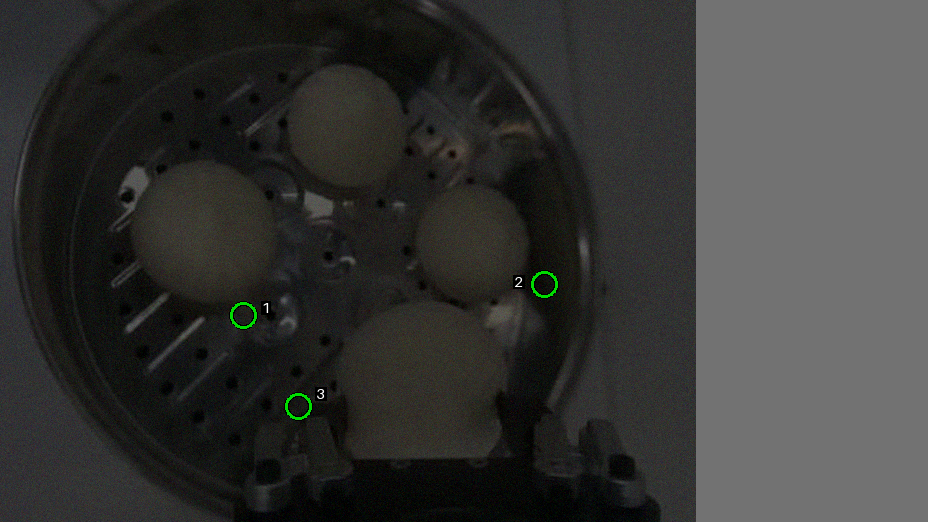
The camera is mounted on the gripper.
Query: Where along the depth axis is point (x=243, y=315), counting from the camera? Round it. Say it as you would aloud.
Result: thirty-two centimetres
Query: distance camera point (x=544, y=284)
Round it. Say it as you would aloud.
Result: thirty-four centimetres
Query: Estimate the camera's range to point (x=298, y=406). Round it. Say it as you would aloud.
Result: thirty-one centimetres
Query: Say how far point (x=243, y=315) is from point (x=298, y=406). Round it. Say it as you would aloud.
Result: six centimetres
